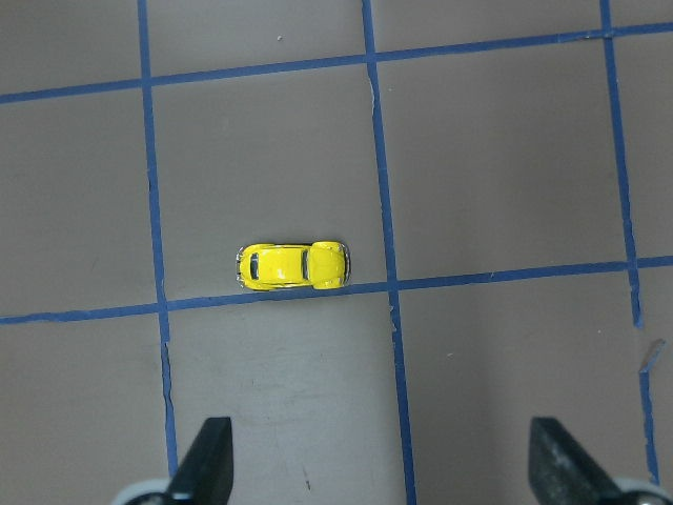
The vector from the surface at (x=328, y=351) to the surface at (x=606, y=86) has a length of 393 millimeters.
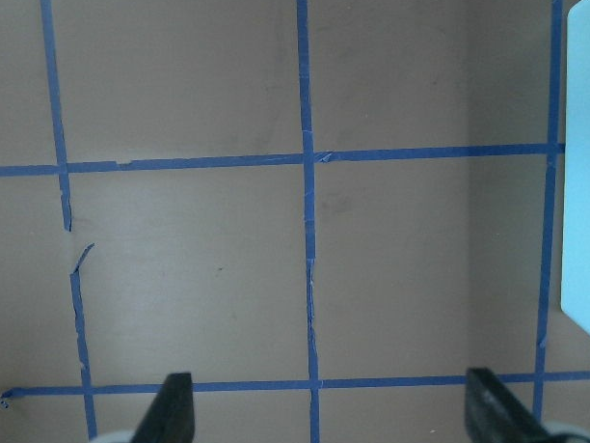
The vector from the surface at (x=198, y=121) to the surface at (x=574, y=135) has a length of 357 millimeters.
